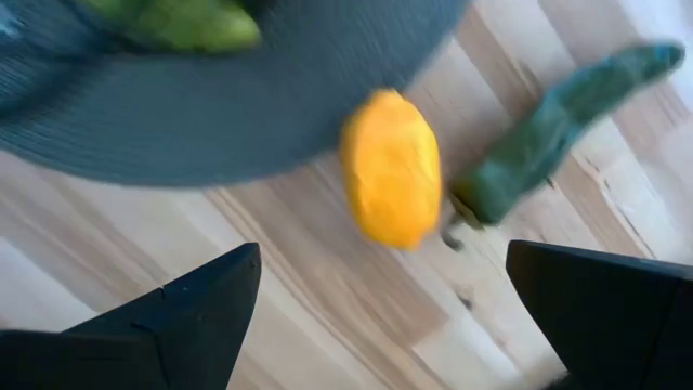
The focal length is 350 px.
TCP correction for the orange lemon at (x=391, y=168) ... 0.6 cm right / 1.3 cm up.
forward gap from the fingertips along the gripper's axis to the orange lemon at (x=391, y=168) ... 5.4 cm.
